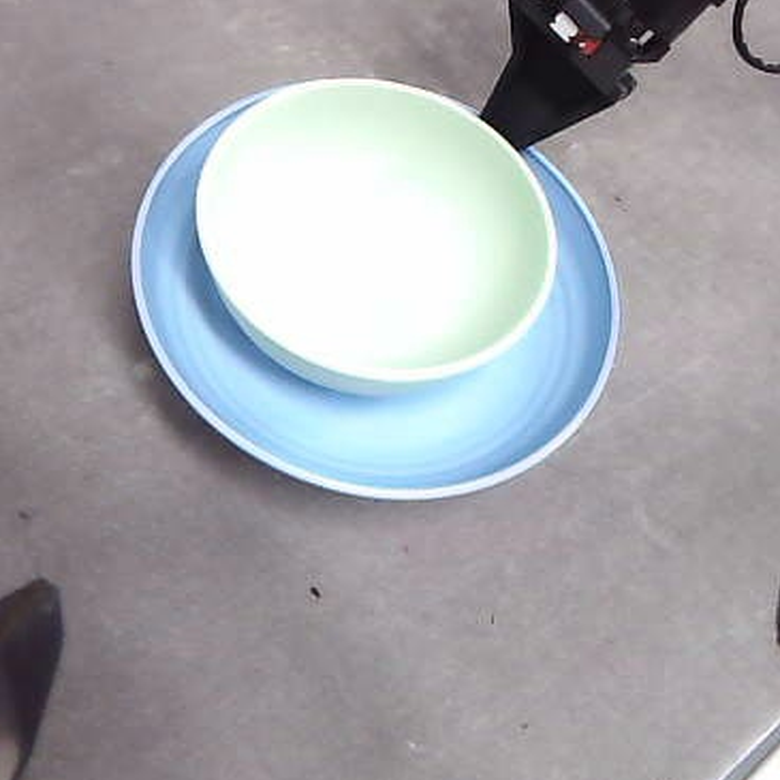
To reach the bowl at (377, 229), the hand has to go left.
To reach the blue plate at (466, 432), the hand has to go right.
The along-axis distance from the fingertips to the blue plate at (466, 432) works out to 28.9 cm.
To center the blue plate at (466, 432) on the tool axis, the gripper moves 1.8 cm right and 10.7 cm down.
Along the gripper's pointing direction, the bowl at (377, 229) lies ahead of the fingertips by 35.1 cm.
